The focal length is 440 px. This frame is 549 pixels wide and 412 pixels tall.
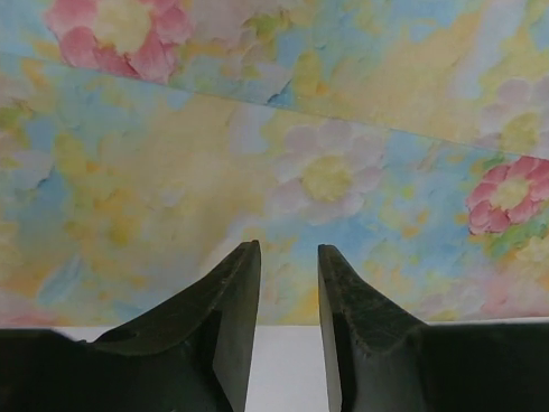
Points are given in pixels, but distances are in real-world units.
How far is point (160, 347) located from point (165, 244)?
12.8cm

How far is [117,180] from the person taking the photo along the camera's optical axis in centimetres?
17.4

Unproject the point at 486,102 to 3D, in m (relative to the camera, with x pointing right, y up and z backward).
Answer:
(0.091, 0.045, -0.179)

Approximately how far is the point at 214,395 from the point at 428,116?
142mm

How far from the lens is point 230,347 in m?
0.097

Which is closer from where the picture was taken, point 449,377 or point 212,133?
point 449,377

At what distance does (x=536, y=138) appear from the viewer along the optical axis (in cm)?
19.1

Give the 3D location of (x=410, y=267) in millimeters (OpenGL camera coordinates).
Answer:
(69, -30, -215)

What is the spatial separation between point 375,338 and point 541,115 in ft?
0.550

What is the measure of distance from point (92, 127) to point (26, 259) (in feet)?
0.214

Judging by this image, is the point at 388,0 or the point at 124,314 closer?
the point at 388,0

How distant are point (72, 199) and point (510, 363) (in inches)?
6.85

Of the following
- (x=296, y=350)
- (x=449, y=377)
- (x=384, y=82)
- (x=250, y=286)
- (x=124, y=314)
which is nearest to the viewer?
(x=449, y=377)

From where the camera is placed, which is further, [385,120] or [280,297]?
[280,297]

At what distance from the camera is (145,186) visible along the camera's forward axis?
0.176 metres

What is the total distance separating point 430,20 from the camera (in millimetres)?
160

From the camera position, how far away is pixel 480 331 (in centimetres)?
3.2

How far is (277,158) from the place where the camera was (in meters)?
0.178

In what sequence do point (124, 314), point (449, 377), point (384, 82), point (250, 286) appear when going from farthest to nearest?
1. point (124, 314)
2. point (384, 82)
3. point (250, 286)
4. point (449, 377)

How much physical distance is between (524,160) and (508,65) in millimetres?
48

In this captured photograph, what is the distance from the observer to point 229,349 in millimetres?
96

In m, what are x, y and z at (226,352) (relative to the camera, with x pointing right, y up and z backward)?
(-0.010, -0.031, -0.094)

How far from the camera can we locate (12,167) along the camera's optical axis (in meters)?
0.166
